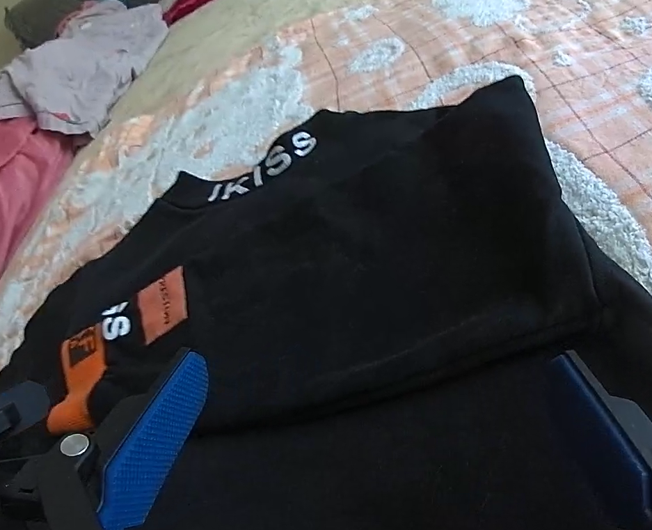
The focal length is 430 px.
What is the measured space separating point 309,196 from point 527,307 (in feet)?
0.51

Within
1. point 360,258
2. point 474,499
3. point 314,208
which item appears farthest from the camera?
point 314,208

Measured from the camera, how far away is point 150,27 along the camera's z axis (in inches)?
49.14

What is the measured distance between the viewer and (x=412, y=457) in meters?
0.15

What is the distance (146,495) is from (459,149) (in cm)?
21.9

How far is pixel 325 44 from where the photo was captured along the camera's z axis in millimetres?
469

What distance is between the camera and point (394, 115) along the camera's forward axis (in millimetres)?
283

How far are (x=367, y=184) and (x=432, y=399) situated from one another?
0.14m

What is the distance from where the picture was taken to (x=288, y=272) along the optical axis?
0.784ft

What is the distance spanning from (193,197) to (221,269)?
0.09m

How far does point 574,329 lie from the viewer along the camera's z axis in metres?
0.14

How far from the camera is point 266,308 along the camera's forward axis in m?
0.23

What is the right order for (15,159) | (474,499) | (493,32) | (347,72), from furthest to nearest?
(15,159)
(347,72)
(493,32)
(474,499)

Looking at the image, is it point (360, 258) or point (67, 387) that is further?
point (67, 387)

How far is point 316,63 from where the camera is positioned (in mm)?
438

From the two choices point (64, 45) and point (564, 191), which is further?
point (64, 45)

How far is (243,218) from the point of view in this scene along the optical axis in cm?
28.5

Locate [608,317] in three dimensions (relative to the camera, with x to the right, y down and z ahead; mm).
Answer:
(105, 22, 134)

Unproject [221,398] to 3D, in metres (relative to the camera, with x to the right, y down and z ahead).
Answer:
(-0.053, 0.067, 0.202)

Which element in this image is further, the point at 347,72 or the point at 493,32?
the point at 347,72

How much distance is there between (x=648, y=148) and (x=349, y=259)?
179 millimetres

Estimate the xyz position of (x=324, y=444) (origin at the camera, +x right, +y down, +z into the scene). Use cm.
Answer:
(-0.2, 7.5, 16.9)

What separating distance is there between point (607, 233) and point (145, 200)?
40.8 centimetres
